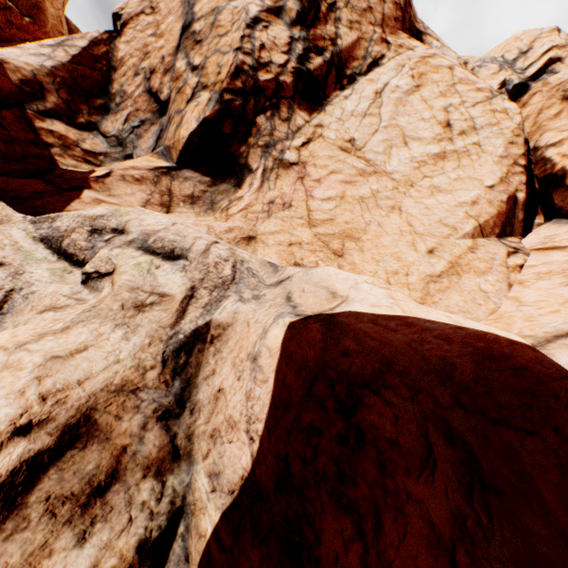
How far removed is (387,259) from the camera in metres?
9.48

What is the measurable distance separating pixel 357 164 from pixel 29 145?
1477 cm

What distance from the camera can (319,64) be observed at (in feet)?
45.6

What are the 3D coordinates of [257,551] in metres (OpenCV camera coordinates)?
(-0.20, 2.03, 2.15)

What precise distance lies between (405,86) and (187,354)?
55.6 feet

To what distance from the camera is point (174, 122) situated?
13.2 metres

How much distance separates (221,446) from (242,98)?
1382 centimetres

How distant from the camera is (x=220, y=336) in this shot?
12.1ft

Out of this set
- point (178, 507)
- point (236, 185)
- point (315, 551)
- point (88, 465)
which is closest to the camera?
point (315, 551)

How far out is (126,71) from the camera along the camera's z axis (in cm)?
1639

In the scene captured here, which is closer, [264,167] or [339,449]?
[339,449]

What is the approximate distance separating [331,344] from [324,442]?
67 cm

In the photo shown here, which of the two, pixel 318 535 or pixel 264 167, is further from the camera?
pixel 264 167

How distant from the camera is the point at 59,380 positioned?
114 inches

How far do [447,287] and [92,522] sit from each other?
30.6ft

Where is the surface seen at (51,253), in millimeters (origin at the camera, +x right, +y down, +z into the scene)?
(-5040, -665, 6168)

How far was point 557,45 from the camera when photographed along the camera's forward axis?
1606 centimetres

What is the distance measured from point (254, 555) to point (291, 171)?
11822 millimetres

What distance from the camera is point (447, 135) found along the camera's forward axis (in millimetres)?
12992

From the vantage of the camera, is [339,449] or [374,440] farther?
[339,449]

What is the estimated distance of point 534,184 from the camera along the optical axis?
12.5 meters

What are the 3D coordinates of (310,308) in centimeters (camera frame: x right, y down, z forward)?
(29, 27, 311)

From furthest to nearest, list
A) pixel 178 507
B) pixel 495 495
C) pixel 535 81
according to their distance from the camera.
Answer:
pixel 535 81
pixel 178 507
pixel 495 495
